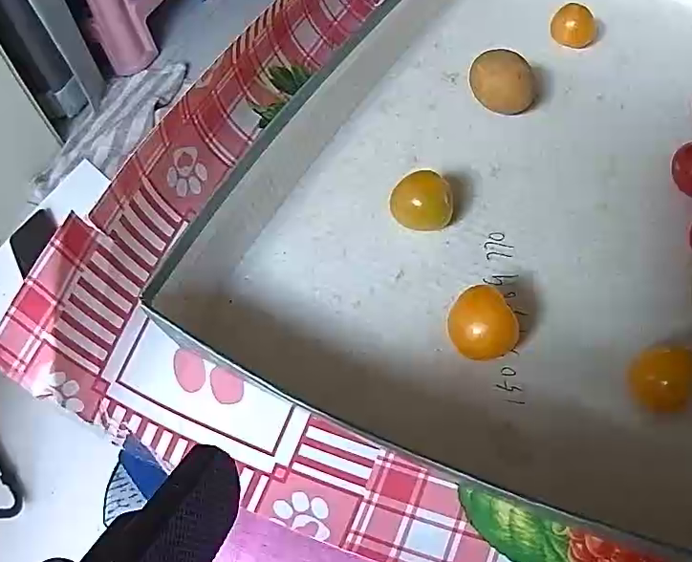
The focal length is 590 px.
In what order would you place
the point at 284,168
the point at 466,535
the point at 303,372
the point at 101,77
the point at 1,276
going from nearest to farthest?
the point at 466,535 < the point at 303,372 < the point at 284,168 < the point at 1,276 < the point at 101,77

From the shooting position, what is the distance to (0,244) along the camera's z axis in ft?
3.733

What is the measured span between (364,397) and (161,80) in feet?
4.080

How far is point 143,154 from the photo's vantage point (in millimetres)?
190

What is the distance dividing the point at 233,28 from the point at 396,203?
4.210 ft

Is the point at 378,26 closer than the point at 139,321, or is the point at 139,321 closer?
the point at 139,321

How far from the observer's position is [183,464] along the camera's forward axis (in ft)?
0.319

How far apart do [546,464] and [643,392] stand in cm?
3.5

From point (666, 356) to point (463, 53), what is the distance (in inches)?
6.83

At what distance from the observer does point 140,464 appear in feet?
0.616

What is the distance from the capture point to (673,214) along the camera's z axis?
19.2 centimetres

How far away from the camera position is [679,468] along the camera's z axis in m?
0.148

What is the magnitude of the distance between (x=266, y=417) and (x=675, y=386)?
127 millimetres

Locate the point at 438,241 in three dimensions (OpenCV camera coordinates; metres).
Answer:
(0.032, -0.014, 0.206)

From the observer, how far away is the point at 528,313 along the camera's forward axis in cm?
18.4

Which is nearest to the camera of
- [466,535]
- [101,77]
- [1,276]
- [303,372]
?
[466,535]

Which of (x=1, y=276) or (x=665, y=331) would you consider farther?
(x=1, y=276)

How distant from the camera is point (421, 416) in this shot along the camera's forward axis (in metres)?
0.174

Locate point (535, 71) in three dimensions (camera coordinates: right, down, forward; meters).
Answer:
(0.082, -0.095, 0.244)

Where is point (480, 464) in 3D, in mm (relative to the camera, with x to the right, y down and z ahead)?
(38, 53, 163)

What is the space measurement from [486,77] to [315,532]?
175 millimetres

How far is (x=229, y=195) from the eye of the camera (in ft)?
0.652

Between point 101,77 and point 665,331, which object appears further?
point 101,77
